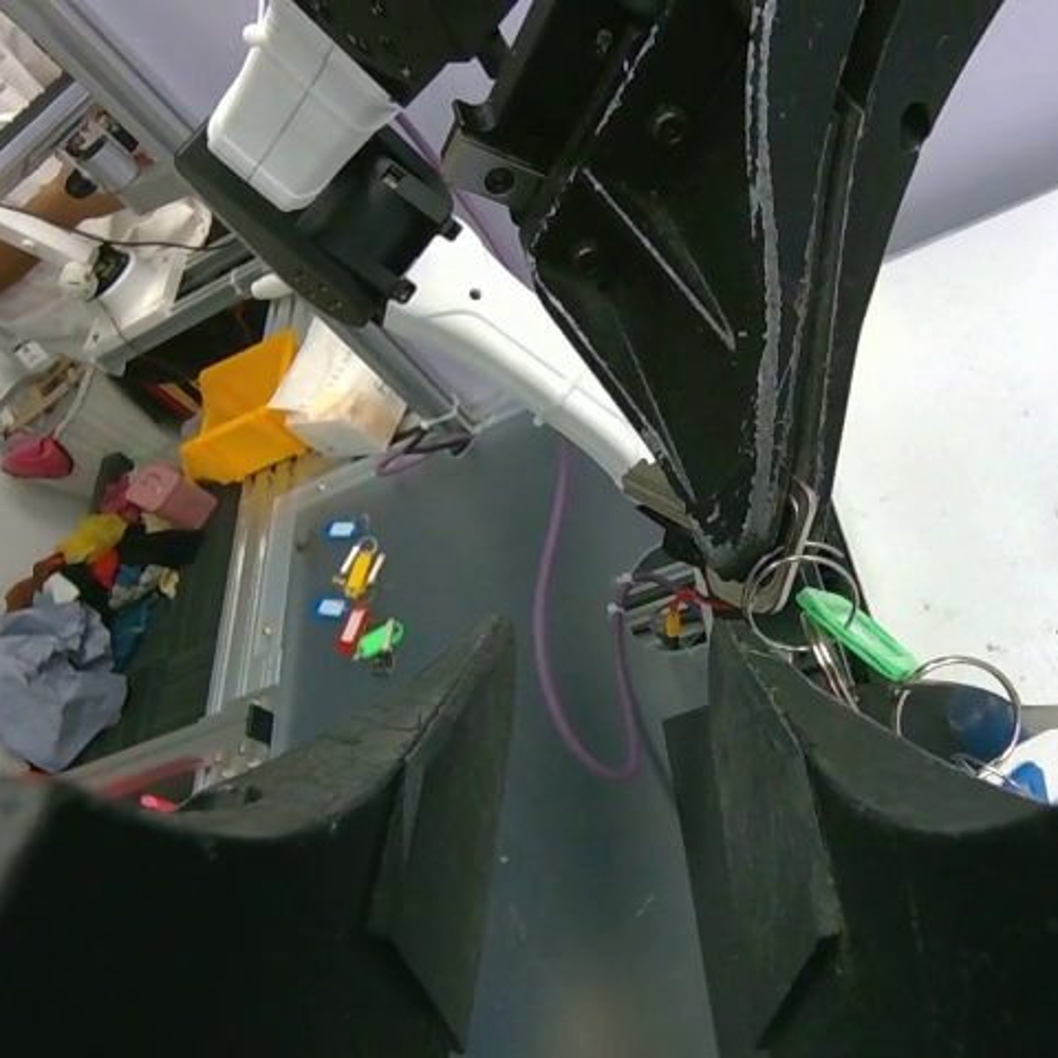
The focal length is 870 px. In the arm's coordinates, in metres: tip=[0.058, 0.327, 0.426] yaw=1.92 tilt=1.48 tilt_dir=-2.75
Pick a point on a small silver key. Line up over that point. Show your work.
Small silver key: pixel (666, 494)
Spot straight below the gripper: (958, 967)
Offset right in the image ~ 0.009 m (as if seen from straight overhead; perspective puts the point's pixel left of the landing spot)
Offset up in the image ~ 0.029 m
Image right, in the arm's axes = (cos(yaw), sin(yaw)) = (cos(1.92), sin(1.92)) = (-0.342, 0.940)
Image up, in the arm's axes = (-sin(yaw), cos(yaw)) = (-0.940, -0.342)
Move = offset right * image right + offset up * image up = 0.009 * (-0.342, 0.940) + 0.029 * (-0.940, -0.342) = (-0.030, -0.001) m
New position = tip + move = (0.058, 0.327) + (-0.030, -0.001) = (0.028, 0.326) m
Length of the move = sqrt((-0.030)**2 + (-0.001)**2) = 0.030 m
Lined up before moving (within 0.02 m)? 0.030 >= 0.02, so no
